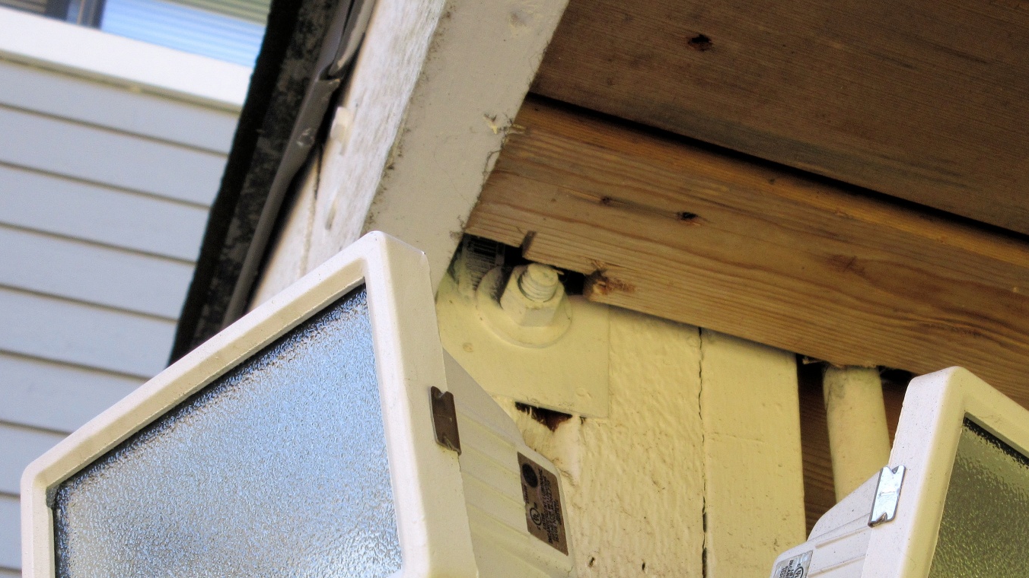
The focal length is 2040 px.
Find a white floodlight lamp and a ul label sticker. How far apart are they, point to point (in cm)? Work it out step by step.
White floodlight lamp: at (277, 535), depth ~ 58.0 cm
Ul label sticker: at (543, 504), depth ~ 61.6 cm
Difference across the image ~ 7.5 cm
Depth difference = 61.6 - 58.0 = 3.6 cm
Distance = sqrt(difference across the image**2 + depth difference**2) = sqrt(7.5**2 + 3.6**2) = 8.3 cm
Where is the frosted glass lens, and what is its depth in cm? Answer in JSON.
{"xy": [224, 526], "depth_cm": 59.8}
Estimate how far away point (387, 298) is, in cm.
56.5
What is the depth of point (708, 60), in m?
0.727
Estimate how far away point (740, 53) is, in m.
0.725
